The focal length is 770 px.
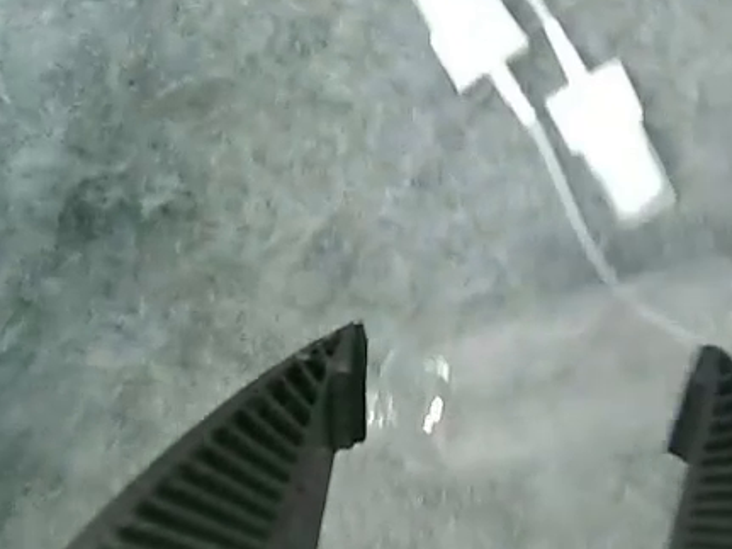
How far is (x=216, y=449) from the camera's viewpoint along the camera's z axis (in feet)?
0.337

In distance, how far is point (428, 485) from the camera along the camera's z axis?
8.78 inches

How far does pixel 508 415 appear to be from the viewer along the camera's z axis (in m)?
0.221

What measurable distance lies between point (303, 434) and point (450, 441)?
0.120 m

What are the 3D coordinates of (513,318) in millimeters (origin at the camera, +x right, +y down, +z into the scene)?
(43, 13, 220)

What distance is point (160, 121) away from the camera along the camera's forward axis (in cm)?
22.2

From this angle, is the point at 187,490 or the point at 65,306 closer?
the point at 187,490

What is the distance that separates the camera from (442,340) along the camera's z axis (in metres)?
0.221

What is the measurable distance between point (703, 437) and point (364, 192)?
13.3 cm

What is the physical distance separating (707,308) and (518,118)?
78 millimetres

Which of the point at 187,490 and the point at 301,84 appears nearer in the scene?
the point at 187,490

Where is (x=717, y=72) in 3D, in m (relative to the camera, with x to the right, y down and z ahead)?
(0.104, -0.060, 0.219)

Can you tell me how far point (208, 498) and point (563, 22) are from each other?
0.584ft

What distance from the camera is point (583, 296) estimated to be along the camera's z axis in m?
0.219

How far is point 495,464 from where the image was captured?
8.73 inches

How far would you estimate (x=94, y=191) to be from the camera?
0.731 ft

